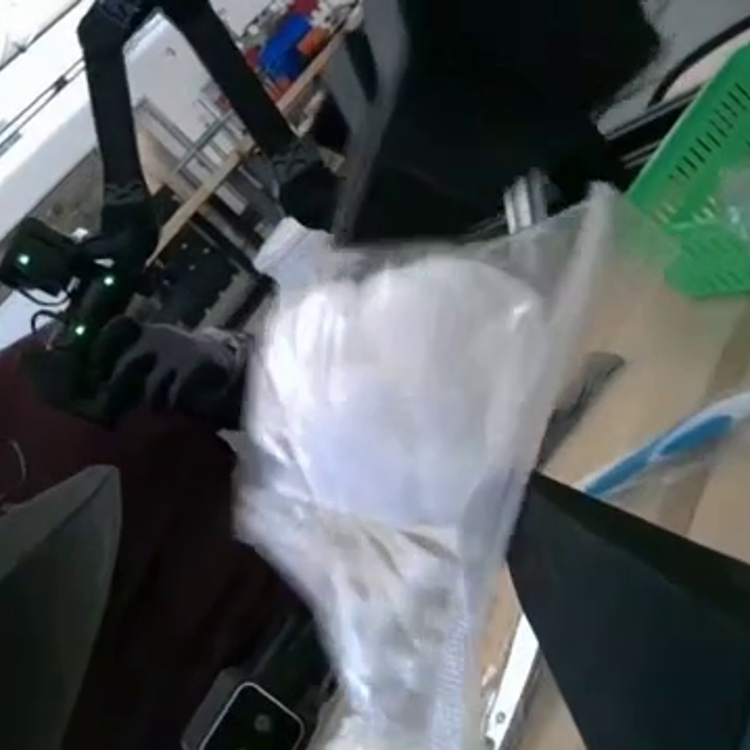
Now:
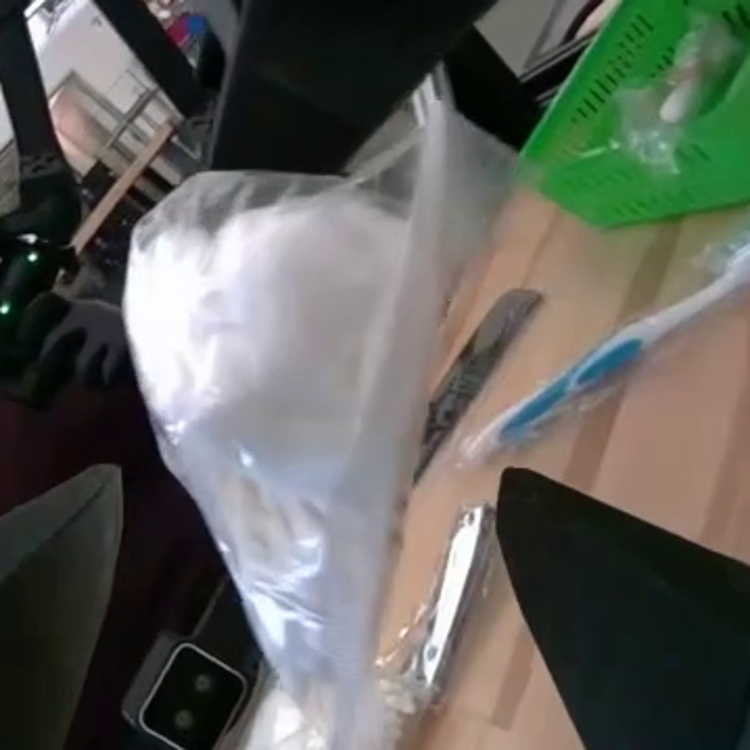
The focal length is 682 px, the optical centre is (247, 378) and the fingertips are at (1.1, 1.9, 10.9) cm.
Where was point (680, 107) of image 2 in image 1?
out of view
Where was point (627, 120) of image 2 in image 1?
[728, 196]
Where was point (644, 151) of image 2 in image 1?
[745, 229]
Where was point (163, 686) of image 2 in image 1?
[224, 722]
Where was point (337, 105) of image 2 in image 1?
[461, 193]
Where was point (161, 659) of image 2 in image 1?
[224, 696]
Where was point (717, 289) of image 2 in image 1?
out of view
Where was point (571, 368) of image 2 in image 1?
[654, 439]
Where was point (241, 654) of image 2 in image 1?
[297, 697]
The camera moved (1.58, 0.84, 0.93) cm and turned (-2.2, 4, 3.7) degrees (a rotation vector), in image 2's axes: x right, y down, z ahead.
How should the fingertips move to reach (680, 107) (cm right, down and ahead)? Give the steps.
In image 1: out of view, so can't triangulate
Depth by eye ≈ 25.6 cm
Right of the camera ≈ 16.5 cm
Down from the camera ≈ -10.3 cm
Offset = (right, down, depth) - fingertips = (16.5, -10.3, 25.6) - (1.1, 1.9, 10.9) = (15.4, -12.2, 14.7) cm
Between the fingers? no
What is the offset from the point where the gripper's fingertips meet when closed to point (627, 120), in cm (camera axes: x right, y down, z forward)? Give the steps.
In image 1: (728, 196)
Lens distortion: small
Corrected for the turn = (728, 196) rotated by (2.2, -4, -3.7) degrees = (652, 148)
Parallax in y = 148 - 120 = 28 px
Pixels from centre = 148 - 378 = -230 px
Depth = (focal length * move down - pixels from centre * move ahead) / parallax = (682 * 0.84 - (-230) * 0.93) / 28 = (572.88 - (-213.9)) / 28 = 786.78 / 28 = 28.1 cm
Right of the camera ≈ 15.9 cm
Down from the camera ≈ -10.7 cm
Offset = (right, down, depth) - fingertips = (15.9, -10.7, 28.1) - (1.1, 1.9, 10.9) = (14.8, -12.6, 17.2) cm
Between the fingers? no
